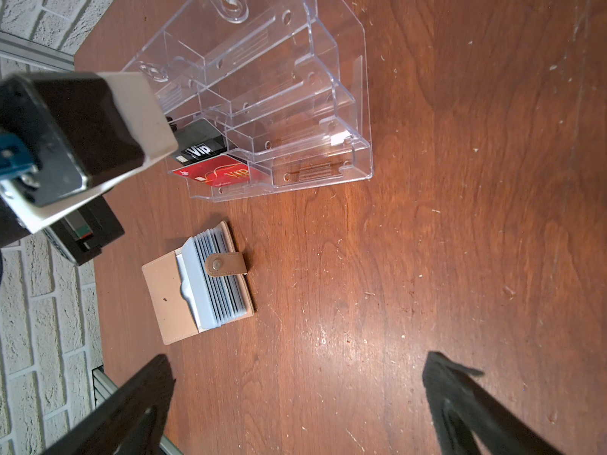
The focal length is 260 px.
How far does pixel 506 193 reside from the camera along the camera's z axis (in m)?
0.15

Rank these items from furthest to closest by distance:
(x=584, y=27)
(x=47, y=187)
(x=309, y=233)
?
1. (x=309, y=233)
2. (x=584, y=27)
3. (x=47, y=187)

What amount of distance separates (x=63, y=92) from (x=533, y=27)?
0.22m

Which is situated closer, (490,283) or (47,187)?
(47,187)

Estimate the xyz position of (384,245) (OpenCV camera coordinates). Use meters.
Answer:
(0.060, 0.012, 0.190)

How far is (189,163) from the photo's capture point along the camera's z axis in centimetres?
23.8

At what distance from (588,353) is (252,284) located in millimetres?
251

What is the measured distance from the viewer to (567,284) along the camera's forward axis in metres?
0.14

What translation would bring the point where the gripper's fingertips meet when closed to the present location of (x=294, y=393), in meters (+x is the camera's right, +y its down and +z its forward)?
(-0.008, 0.106, 0.163)

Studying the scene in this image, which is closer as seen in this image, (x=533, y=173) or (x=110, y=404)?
(x=110, y=404)

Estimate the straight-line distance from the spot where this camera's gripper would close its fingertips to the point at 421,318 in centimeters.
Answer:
11.9

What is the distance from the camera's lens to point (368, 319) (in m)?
0.20

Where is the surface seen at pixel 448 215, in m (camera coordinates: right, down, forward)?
(0.093, -0.007, 0.165)

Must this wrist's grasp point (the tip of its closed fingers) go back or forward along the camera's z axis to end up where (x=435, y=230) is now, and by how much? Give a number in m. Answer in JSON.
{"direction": "forward", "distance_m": 0.074}

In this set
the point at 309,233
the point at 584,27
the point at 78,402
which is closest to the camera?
the point at 584,27

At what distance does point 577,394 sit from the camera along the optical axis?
5.49 inches

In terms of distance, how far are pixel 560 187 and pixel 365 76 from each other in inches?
5.19

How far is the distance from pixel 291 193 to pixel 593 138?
0.617ft

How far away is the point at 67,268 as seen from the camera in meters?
0.62

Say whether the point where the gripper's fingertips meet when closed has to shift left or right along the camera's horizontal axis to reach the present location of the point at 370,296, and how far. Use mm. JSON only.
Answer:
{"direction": "right", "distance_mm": 52}

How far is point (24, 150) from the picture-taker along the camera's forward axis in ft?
0.28

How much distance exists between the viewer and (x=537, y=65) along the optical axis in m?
0.13

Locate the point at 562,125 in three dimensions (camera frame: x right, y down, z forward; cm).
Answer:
(13.2, -4.8, 13.1)

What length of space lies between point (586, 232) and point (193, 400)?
0.46 m

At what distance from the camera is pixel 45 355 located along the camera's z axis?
57.9cm

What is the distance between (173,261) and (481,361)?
0.32m

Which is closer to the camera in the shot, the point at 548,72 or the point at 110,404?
the point at 110,404
